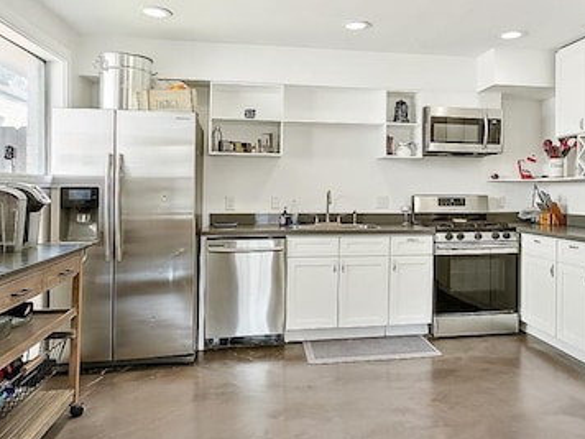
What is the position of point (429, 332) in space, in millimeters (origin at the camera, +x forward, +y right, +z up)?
(4132, 1193, -969)

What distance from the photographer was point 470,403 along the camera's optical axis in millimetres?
2832

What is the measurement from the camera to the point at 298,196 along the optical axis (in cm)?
454

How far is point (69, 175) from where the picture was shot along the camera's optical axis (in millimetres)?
3504

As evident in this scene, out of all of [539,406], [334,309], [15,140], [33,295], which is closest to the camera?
[33,295]

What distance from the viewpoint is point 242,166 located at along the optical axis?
14.7 feet

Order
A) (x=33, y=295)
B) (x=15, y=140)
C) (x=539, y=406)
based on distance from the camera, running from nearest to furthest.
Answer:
(x=33, y=295)
(x=539, y=406)
(x=15, y=140)

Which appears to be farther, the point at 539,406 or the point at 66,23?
the point at 66,23

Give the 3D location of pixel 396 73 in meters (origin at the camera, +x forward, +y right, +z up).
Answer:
(4.32, 0.97, 1.35)

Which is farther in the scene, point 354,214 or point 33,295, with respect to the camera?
point 354,214

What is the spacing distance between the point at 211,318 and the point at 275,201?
1207 millimetres

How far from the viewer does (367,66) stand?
4277 mm

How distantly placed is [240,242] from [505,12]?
101 inches

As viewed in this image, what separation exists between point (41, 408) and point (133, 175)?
1540 mm

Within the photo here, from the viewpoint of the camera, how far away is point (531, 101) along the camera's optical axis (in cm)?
465

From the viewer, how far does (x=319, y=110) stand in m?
4.46

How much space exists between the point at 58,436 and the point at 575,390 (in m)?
2.96

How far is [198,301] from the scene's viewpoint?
391 centimetres

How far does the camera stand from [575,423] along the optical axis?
2.54 metres

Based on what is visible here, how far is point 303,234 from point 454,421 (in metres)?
1.81

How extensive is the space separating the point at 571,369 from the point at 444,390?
3.41ft

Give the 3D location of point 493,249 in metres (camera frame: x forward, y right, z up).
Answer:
(4.05, 1.75, -0.25)

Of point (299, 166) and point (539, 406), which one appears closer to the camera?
point (539, 406)
